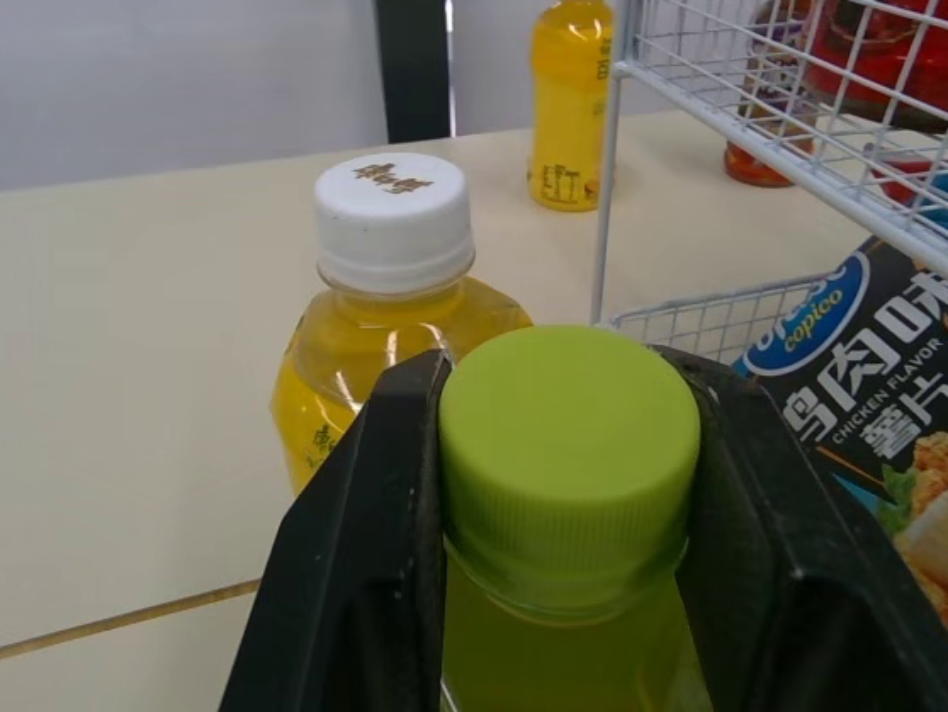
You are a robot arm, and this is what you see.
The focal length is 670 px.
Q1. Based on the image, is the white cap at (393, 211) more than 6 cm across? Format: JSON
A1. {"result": false}

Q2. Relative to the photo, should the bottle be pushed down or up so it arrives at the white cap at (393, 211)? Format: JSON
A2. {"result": "down"}

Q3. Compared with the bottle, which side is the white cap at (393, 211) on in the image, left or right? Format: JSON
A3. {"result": "left"}

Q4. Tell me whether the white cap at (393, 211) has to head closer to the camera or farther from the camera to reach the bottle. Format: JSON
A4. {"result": "farther"}

